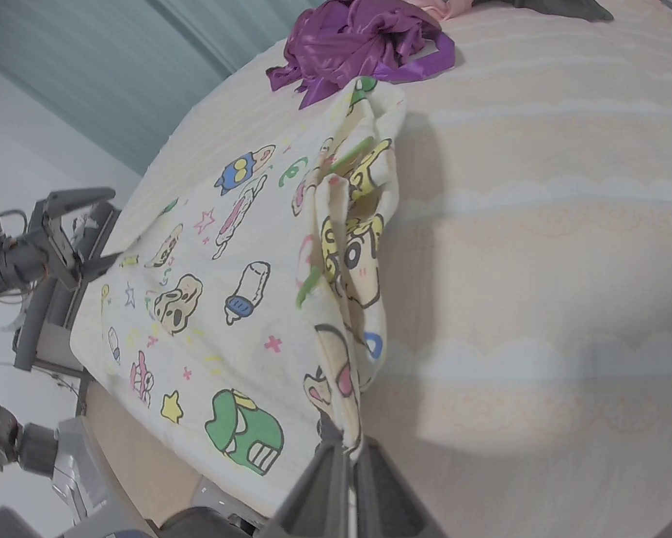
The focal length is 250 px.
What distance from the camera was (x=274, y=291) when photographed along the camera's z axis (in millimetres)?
113

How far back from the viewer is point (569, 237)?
8.2 centimetres

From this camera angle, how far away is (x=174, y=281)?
0.528ft

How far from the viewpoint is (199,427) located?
10.9 cm

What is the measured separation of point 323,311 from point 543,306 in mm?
83

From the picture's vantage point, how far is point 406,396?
88mm

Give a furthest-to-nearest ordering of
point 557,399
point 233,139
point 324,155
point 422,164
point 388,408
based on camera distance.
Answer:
1. point 233,139
2. point 422,164
3. point 324,155
4. point 388,408
5. point 557,399

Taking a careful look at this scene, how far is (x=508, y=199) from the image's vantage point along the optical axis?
0.104 metres

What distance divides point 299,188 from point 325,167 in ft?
0.069

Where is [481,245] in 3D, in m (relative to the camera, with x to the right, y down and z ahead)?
(0.063, -0.012, 0.101)

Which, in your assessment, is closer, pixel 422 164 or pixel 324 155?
pixel 324 155

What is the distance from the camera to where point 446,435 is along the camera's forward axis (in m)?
0.073

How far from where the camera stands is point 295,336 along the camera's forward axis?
0.324 ft

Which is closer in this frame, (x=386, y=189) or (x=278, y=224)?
(x=386, y=189)

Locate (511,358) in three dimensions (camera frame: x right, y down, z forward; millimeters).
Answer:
(64, 30, 75)

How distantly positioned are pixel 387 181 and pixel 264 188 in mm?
80

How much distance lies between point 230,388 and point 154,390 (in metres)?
0.074

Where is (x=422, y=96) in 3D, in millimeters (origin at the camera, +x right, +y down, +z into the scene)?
(66, -139, 177)

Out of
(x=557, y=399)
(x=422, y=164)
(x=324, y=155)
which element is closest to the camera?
(x=557, y=399)

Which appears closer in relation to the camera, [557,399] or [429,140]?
[557,399]

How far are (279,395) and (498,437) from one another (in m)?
0.087

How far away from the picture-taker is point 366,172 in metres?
0.098

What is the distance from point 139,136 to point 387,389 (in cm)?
264.1
